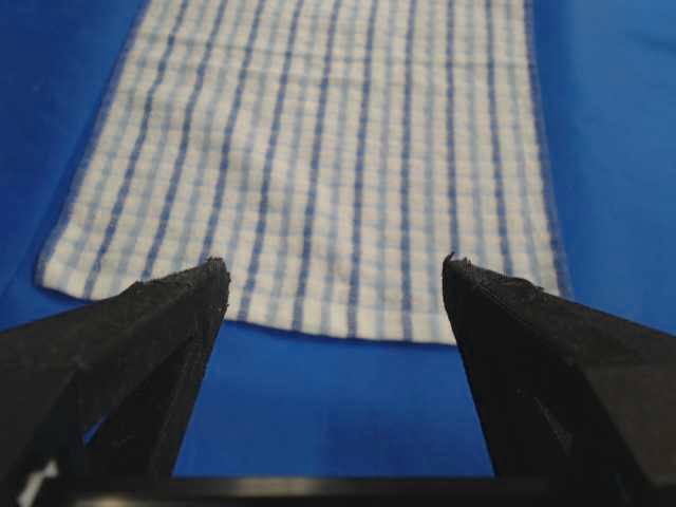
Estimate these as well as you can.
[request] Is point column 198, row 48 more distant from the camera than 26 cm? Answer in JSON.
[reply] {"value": true}
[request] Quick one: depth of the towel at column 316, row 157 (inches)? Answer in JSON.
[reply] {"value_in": 15.2}
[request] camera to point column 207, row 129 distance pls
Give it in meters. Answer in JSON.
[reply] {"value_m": 0.396}
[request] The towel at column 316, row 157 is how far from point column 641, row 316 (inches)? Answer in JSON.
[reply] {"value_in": 7.5}
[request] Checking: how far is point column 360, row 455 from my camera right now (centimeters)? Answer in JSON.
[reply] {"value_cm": 29.3}
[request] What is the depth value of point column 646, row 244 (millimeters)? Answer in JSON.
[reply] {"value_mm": 352}
